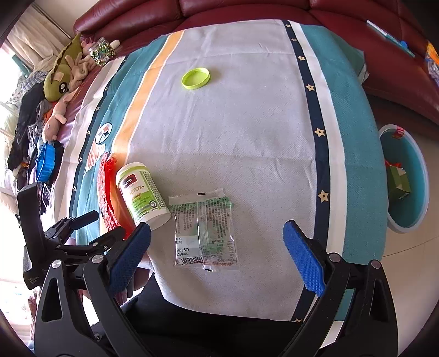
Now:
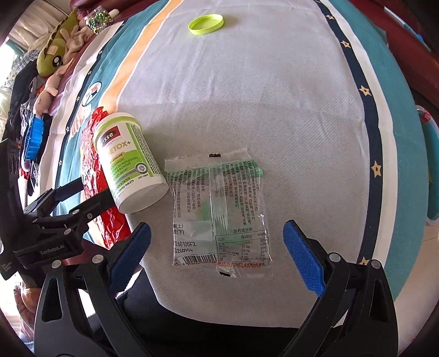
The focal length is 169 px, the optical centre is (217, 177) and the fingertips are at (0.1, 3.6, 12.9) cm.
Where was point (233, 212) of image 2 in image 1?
[212, 230]
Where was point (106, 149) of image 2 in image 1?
[128, 190]
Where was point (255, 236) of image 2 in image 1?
[225, 244]
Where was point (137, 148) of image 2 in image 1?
[149, 190]
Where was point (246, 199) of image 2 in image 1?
[220, 222]
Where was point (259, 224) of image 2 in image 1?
[228, 237]
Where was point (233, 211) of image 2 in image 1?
[211, 230]
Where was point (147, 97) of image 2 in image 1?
[152, 145]
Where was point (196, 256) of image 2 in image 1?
[190, 258]
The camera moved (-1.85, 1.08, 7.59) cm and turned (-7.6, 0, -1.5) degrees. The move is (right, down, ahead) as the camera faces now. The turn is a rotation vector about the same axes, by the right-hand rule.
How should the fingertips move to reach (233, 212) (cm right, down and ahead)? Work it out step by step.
In image 1: (212, 230)
Lens distortion: small
With the camera's turn undone = (212, 230) rotated by (7.6, 0, 1.5) degrees = (211, 206)
Parallax in x = 211 - 233 = -22 px
Pixels from centre = 211 - 217 = -6 px
Depth = (focal length * move right - pixels from centre * move ahead) / parallax = (169 * (-1.85) - (-6) * 7.59) / (-22) = (-312.65 - (-45.54)) / (-22) = -267.11 / (-22) = 12.1 cm
Right of the camera = (x - centre x) * depth / focal length = (233 - 217) * 12.1 / 169 = 1.1 cm
Down from the camera = (y - centre y) * depth / focal length = (212 - 177) * 12.1 / 169 = 2.5 cm
From the fingertips = (right, down, depth) - fingertips = (1.1, 2.5, 12.1) - (0.1, 3.6, 12.9) = (1.0, -1.1, -0.8) cm
Would the fingertips close on that exact spot? maybe
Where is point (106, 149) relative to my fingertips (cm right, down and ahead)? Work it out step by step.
In image 1: (128, 190)
Lens distortion: too large to triangulate
Depth ~ 12.3 cm
Right of the camera ~ -9.6 cm
Down from the camera ~ -2.4 cm
From the fingertips = (right, down, depth) - fingertips = (-9.6, -2.4, 12.3) - (0.1, 3.6, 12.9) = (-9.7, -6.0, -0.6) cm
Would the fingertips close on that exact spot? no
